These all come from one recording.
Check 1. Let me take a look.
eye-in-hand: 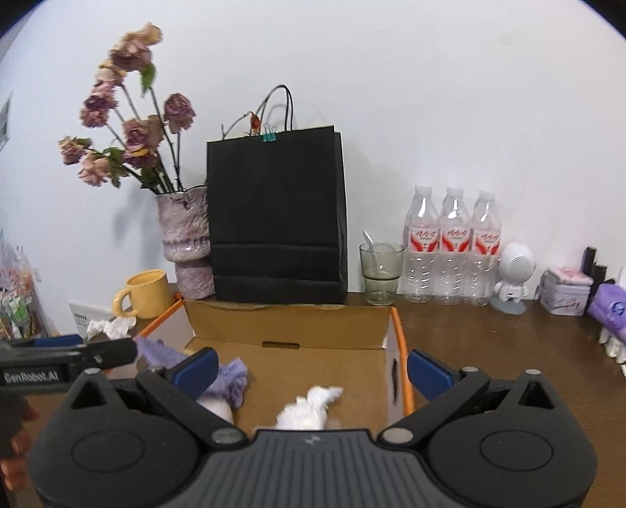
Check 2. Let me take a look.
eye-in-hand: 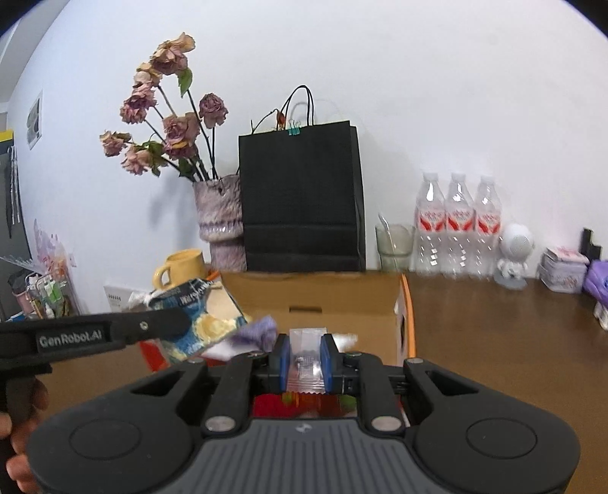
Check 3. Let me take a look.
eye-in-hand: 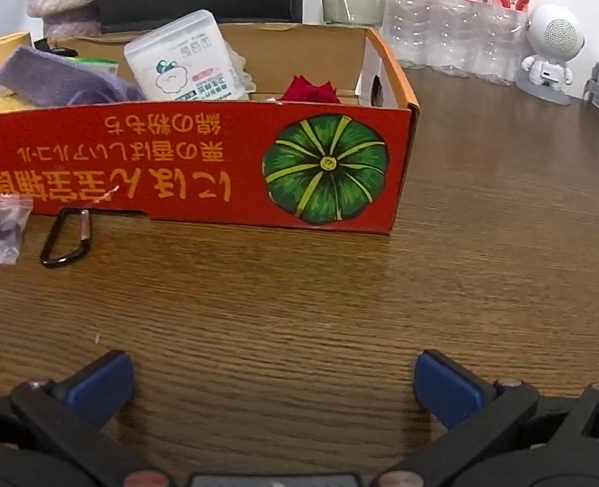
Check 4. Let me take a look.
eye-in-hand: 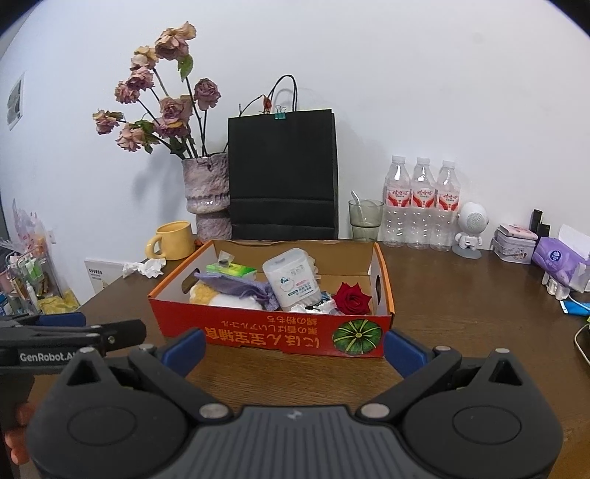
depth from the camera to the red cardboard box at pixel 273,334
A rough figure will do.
331 millimeters
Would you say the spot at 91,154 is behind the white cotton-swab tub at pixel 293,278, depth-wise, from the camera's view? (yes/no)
Yes
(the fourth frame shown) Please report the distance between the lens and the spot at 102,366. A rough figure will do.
64 millimeters
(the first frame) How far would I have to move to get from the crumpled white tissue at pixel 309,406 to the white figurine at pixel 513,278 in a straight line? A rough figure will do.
456 millimeters
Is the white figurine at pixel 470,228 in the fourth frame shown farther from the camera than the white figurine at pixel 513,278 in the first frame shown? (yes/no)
Yes
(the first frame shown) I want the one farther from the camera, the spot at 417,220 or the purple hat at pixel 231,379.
The spot at 417,220
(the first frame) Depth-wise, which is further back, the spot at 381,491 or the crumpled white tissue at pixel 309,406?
The crumpled white tissue at pixel 309,406
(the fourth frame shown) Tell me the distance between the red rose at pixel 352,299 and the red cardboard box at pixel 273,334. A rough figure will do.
125 millimeters
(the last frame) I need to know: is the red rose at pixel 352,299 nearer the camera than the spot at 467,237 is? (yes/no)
Yes
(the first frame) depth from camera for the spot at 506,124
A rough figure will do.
413 millimeters
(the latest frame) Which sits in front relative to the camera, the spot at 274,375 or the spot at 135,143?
The spot at 274,375
